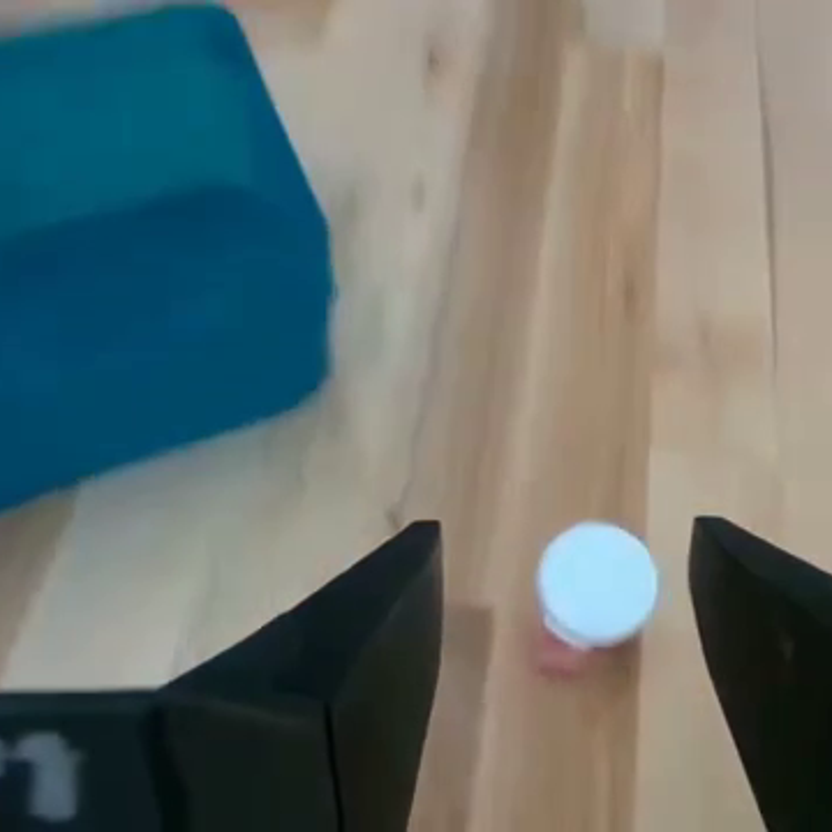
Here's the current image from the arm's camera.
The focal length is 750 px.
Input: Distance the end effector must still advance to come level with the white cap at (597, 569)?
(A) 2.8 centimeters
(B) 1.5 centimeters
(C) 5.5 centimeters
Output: C
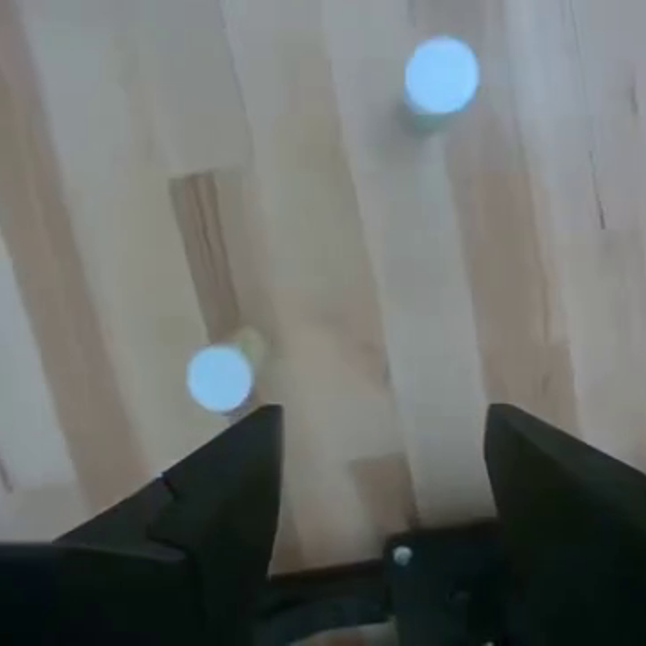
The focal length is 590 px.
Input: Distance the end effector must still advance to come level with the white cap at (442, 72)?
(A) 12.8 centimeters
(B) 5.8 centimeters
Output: A
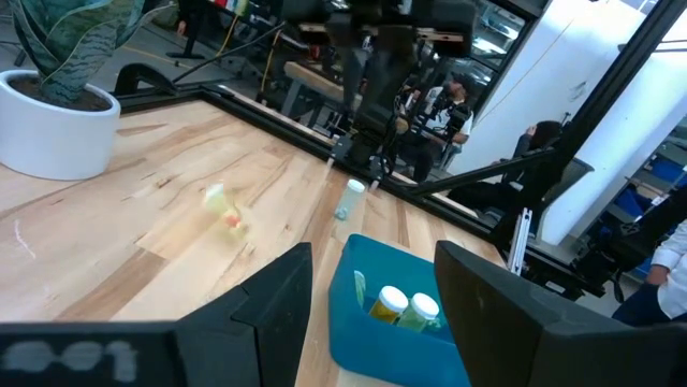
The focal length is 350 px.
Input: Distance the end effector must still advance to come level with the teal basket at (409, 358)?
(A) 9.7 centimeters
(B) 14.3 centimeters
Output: B
